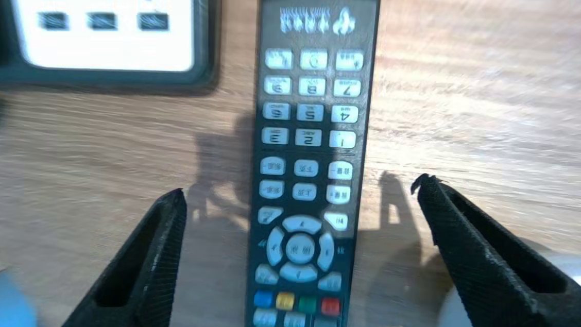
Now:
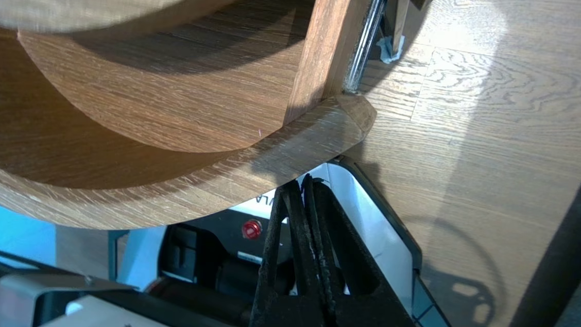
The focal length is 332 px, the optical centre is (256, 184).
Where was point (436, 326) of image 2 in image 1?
out of view
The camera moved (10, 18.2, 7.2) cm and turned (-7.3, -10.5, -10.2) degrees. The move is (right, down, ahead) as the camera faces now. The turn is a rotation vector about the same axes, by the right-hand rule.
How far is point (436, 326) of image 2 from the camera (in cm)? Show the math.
Same point in image 1: out of view, so can't triangulate
Depth ≈ 48.3 cm
